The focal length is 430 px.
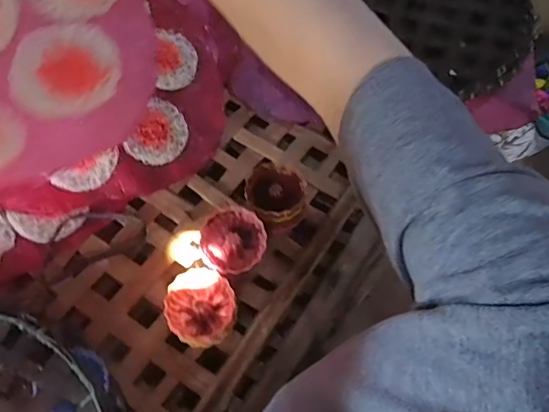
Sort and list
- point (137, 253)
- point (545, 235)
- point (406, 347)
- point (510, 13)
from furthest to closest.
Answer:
point (510, 13) > point (137, 253) > point (406, 347) > point (545, 235)

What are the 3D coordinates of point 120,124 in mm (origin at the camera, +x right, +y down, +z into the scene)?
(-105, -56, 294)

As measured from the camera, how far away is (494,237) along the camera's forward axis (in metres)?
0.21

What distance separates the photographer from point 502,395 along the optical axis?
0.19 meters

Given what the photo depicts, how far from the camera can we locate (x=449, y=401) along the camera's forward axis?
0.21 metres

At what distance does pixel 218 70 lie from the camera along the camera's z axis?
1.792 ft

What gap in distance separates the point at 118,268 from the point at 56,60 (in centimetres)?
21.7

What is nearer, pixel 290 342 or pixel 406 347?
pixel 406 347

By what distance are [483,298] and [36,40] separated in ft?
1.12

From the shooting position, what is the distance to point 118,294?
0.44m

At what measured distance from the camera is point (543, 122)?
4.927 ft

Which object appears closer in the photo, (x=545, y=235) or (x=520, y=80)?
(x=545, y=235)

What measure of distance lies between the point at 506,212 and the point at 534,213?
12mm

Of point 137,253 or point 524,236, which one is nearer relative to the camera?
point 524,236

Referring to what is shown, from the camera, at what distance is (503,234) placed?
0.21 m

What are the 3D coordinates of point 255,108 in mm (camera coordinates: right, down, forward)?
(-24, -124, 551)

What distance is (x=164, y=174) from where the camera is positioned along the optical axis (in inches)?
19.41

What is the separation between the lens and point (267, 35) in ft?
1.03

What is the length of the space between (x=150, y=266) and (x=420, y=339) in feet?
1.00

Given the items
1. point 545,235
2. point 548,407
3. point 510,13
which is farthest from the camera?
point 510,13

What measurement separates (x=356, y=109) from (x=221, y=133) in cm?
25.6

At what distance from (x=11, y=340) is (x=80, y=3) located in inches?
11.47

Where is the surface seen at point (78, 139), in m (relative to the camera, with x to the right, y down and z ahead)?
(-0.128, -0.043, 0.283)
